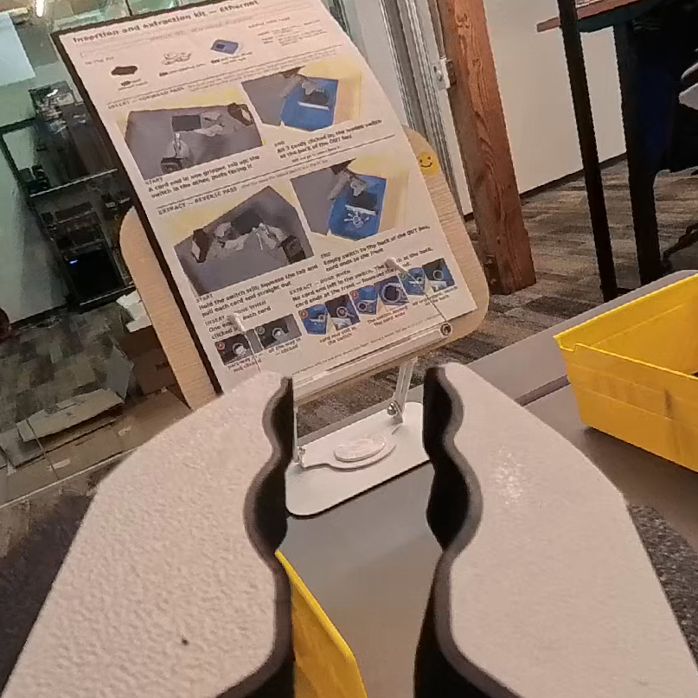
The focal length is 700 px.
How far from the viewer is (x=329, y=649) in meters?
0.391

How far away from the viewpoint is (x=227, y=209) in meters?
0.696

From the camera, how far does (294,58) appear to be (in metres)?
0.774

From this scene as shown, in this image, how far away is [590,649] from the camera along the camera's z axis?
0.228ft

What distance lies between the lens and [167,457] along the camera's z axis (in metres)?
0.101

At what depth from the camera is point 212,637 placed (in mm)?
71

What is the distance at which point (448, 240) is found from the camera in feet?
2.475

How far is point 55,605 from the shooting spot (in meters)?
0.075
